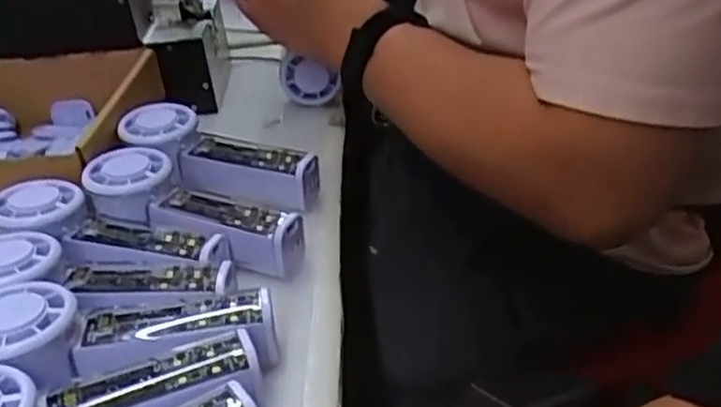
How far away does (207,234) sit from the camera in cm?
44.1

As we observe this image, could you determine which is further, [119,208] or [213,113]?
[213,113]

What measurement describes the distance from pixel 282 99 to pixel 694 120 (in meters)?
0.409

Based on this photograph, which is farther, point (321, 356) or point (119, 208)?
point (119, 208)

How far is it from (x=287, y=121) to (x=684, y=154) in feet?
1.202

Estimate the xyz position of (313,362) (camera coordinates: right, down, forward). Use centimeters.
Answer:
(-2.6, 8.7, 38.6)

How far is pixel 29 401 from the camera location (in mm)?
311

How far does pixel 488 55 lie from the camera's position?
0.483 metres

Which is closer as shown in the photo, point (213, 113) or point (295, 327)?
point (295, 327)

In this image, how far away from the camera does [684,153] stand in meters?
0.401

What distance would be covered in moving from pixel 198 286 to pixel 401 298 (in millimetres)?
243

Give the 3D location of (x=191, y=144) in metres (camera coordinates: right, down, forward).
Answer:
(-0.127, -0.044, 0.533)

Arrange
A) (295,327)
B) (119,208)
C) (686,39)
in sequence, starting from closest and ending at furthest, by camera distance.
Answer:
(686,39) < (295,327) < (119,208)

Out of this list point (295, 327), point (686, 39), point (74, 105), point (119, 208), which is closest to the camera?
point (686, 39)

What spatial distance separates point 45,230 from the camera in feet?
1.403

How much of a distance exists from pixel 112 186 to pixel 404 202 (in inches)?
13.62

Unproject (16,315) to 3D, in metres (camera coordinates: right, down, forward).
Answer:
(-0.171, 0.055, 0.351)

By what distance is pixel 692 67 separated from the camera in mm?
369

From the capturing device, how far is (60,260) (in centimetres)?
41.2

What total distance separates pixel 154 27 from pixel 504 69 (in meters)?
0.388

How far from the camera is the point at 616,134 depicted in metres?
0.389

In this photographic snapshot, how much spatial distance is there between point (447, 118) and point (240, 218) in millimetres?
215

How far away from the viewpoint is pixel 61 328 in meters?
0.350
